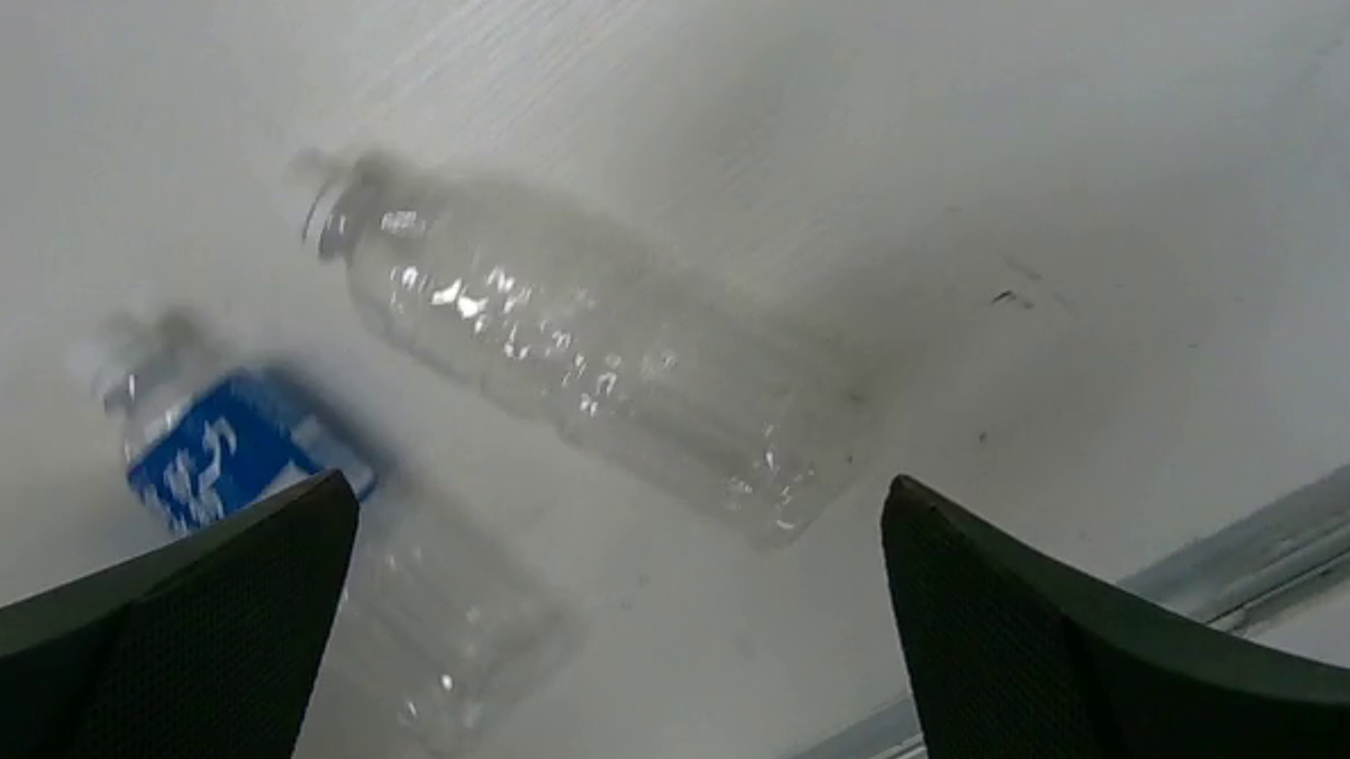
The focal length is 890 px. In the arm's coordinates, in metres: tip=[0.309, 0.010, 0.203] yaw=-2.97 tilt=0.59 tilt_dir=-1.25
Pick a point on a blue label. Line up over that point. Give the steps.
Blue label: at (246, 441)
Where the gripper would land: (688, 277)
Error right in the image ≈ -0.157 m
Error up in the image ≈ -0.057 m
Image right, in the arm's axes = (cos(yaw), sin(yaw)) = (cos(-2.97), sin(-2.97)) = (-0.985, -0.171)
Image up, in the arm's axes = (-sin(yaw), cos(yaw)) = (0.171, -0.985)
Move = error right × image right + error up × image up = -0.157 × (-0.985, -0.171) + (-0.057) × (0.171, -0.985) = (0.145, 0.083) m
Target = tip + move = (0.309, 0.010) + (0.145, 0.083) = (0.454, 0.093) m
Distance to move = √(0.145² + 0.083²) = 0.167 m
Lined up before moving (within 0.02 m)? 0.167 ≥ 0.02, so no
